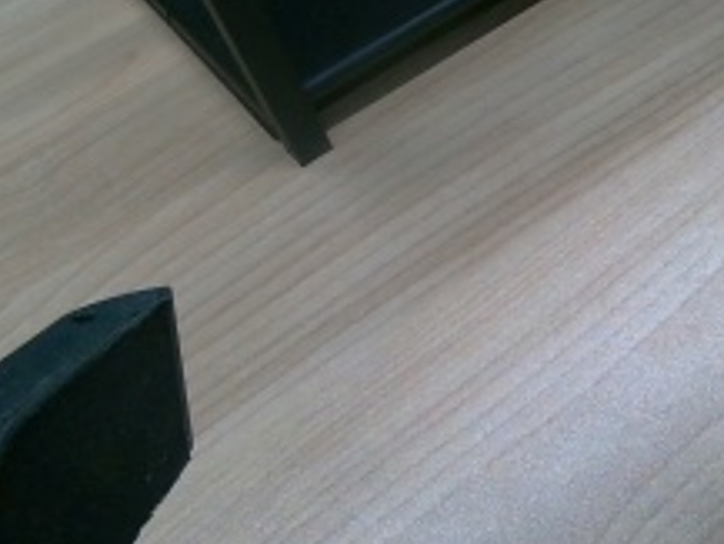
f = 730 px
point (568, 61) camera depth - 7 inches
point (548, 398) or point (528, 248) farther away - point (528, 248)
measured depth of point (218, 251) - 7 inches
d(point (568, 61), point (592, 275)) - 3 inches
